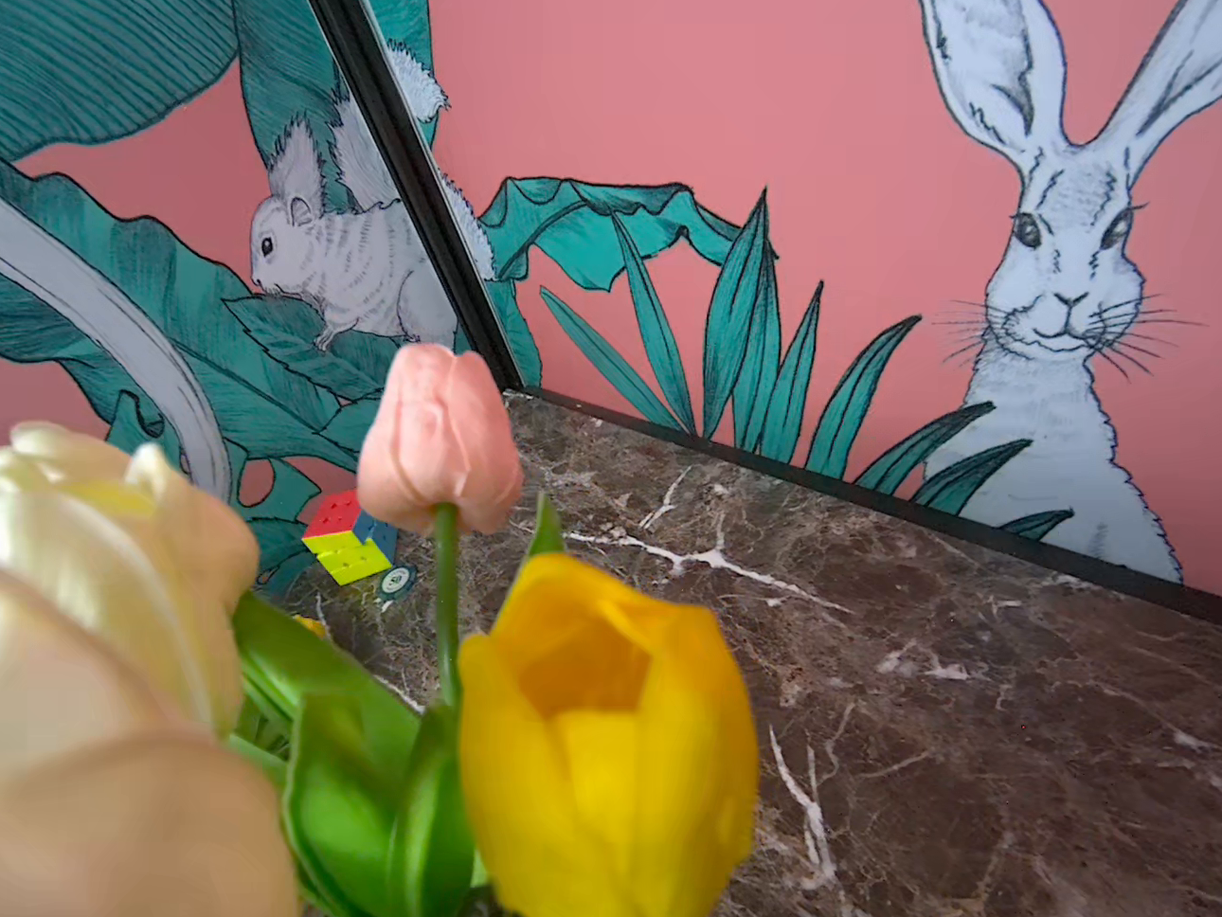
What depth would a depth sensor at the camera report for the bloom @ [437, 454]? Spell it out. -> Thirteen centimetres
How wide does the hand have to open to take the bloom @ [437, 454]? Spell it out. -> Three centimetres
